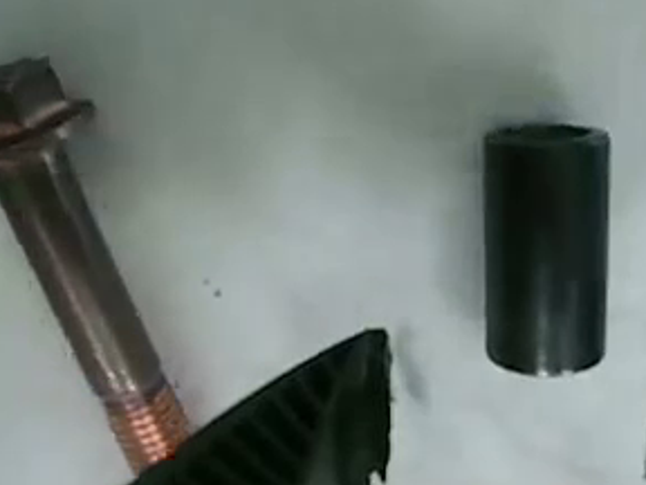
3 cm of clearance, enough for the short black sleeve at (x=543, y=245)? Yes
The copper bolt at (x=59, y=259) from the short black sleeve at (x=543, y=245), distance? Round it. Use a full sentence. Between the copper bolt at (x=59, y=259) and the short black sleeve at (x=543, y=245), the distance is 6 cm.
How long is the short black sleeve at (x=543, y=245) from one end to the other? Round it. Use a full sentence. At its longest, the short black sleeve at (x=543, y=245) measures roughly 3 cm.
